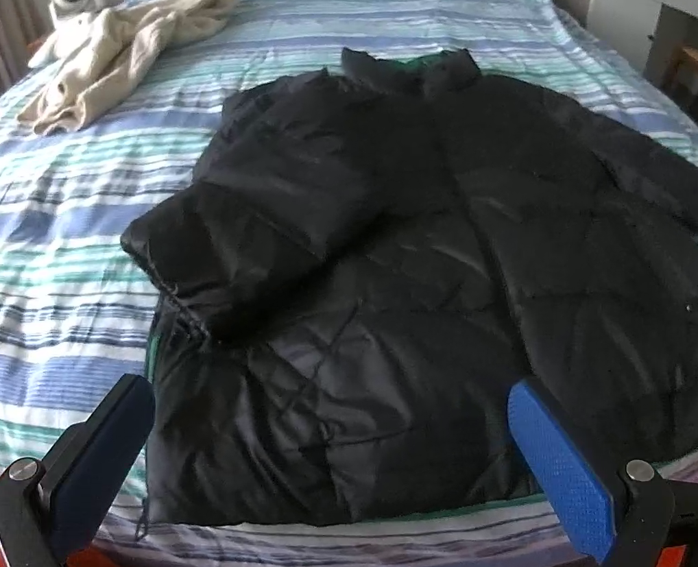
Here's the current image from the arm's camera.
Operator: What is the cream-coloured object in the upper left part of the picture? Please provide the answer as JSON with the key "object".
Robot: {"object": "crumpled piece of fabric"}
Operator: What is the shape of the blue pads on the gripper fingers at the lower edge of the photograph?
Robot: The blue pads are elongated with rounded upper ends.
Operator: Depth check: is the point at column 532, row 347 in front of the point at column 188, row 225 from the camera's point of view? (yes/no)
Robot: yes
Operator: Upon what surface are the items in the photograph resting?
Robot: A bed with a striped cover
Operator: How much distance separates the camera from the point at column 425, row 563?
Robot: 26.5 cm
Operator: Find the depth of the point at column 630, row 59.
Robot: 145.8 cm
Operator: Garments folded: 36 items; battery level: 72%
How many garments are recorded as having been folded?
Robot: The record states that 36 garments have been folded.
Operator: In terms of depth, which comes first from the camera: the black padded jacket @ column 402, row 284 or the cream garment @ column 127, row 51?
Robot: the black padded jacket
